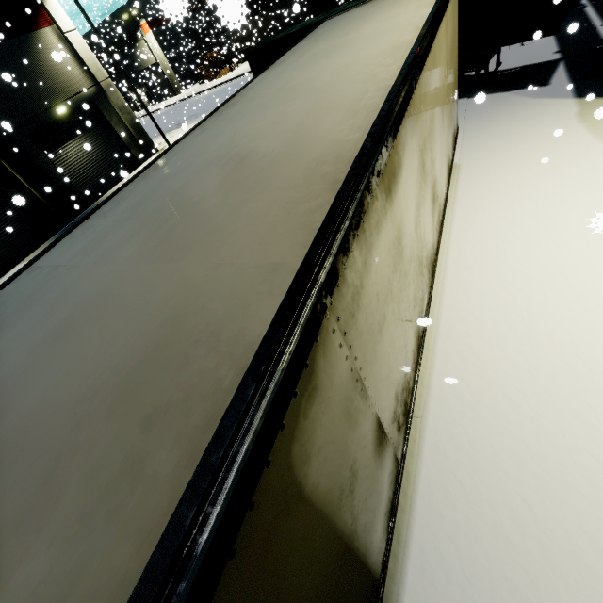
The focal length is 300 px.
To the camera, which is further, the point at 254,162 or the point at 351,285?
the point at 254,162

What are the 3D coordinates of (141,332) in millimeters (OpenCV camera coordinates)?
(-686, 132, 1296)

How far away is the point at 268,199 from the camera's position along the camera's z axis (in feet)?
5.62

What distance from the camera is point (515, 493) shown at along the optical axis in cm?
335

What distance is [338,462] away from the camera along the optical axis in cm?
152

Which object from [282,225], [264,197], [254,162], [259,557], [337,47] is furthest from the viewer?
[337,47]

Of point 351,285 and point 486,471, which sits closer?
point 351,285

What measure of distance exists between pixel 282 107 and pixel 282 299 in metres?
2.66

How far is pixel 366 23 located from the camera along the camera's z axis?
454 cm

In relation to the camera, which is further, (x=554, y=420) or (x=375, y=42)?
(x=554, y=420)

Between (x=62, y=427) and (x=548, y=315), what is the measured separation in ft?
18.7

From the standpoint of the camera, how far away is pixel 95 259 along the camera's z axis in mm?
2061

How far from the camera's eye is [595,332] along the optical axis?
4117mm

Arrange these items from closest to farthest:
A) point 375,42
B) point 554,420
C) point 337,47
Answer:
point 375,42
point 554,420
point 337,47

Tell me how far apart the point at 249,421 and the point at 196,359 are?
1.00 ft

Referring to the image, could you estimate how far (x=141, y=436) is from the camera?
0.93 meters

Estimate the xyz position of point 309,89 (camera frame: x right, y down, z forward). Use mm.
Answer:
(81, -2144, 3057)

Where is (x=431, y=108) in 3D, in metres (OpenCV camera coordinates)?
(1.50, -2.23, 3.49)

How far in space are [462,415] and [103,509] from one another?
429 centimetres

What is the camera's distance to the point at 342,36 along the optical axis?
14.8ft

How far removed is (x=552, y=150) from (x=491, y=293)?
15.1 feet

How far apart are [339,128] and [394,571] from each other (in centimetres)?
432

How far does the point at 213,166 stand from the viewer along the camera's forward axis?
2.51 m
